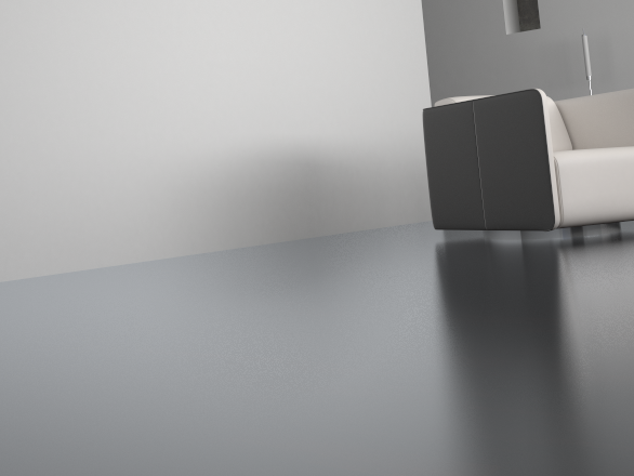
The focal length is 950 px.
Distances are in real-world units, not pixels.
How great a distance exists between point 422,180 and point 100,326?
4728mm

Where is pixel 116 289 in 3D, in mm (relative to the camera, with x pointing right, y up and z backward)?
(-710, -181, -3399)

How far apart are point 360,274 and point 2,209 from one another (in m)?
1.71

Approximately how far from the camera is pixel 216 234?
519cm

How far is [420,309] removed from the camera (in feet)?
7.71

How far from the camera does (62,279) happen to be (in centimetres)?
400

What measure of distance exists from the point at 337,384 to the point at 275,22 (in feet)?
14.3

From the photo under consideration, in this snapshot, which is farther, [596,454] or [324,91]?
[324,91]

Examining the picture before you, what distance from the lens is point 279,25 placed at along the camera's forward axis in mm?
5677

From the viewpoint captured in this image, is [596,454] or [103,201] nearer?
[596,454]

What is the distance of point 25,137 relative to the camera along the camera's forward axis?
165 inches

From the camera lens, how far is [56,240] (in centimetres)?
433

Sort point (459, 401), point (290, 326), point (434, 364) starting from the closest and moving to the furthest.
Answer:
point (459, 401) → point (434, 364) → point (290, 326)

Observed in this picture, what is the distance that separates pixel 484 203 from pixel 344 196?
68.8 inches

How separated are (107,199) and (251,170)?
3.57 feet

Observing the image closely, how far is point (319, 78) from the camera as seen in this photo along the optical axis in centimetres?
599

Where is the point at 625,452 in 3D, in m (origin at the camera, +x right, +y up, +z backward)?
(0.33, -0.23, -1.11)

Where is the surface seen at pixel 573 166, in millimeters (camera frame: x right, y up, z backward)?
(1103, 315, -4190)

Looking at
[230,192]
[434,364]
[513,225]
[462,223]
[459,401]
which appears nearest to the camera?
[459,401]

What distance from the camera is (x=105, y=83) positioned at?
15.0 feet

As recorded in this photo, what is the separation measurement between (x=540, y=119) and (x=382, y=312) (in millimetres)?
2065

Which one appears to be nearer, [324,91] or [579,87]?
[324,91]

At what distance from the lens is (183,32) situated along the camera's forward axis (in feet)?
16.4
